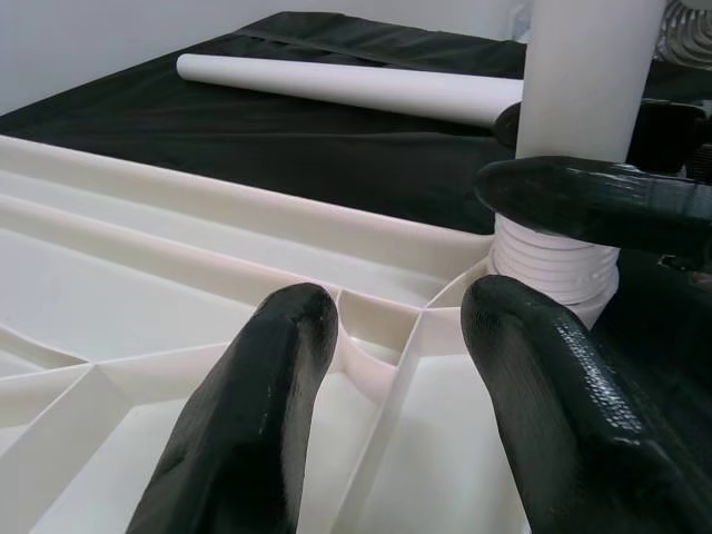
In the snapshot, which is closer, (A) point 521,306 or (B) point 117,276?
(A) point 521,306

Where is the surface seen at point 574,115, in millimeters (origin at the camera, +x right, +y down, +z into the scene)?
(68, -47, 139)

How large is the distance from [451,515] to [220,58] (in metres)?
0.502

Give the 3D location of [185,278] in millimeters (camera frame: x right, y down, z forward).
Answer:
(-88, 7, 228)

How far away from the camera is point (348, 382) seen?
6.68 inches

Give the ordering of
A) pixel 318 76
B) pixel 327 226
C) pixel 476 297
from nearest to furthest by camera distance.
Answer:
pixel 476 297, pixel 327 226, pixel 318 76

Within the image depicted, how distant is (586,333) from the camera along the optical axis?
71mm

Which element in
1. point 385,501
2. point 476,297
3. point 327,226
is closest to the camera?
point 476,297

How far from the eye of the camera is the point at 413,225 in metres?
0.220

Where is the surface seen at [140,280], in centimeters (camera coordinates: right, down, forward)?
(-11.4, 0.8, 23.3)

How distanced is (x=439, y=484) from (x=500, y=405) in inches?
2.57

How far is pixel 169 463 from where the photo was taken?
0.060 m

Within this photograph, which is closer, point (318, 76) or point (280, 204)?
point (280, 204)

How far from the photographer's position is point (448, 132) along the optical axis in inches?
14.18

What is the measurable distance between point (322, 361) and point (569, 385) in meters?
0.048

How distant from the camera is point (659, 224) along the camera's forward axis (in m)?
0.122

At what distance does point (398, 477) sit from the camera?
5.40 inches

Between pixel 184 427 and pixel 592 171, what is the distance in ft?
0.427

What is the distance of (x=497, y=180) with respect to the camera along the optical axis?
15.4 cm

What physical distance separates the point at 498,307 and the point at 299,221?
17.3 centimetres

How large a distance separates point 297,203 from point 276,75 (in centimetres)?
25.2

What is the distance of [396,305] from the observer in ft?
0.591

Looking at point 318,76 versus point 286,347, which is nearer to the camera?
point 286,347
